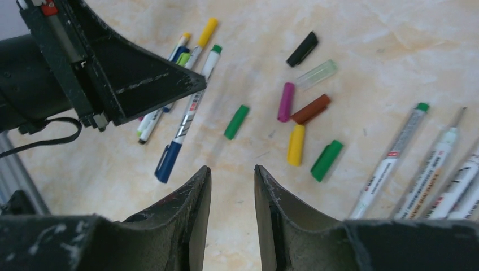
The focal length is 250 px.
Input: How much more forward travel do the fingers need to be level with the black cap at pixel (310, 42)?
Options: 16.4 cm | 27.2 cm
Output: 16.4 cm
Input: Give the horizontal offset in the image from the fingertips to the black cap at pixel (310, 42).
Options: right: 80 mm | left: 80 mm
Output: right: 80 mm
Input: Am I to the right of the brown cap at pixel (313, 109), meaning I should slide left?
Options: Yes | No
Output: No
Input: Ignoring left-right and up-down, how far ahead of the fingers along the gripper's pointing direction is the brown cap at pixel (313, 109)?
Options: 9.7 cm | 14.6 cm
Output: 9.7 cm
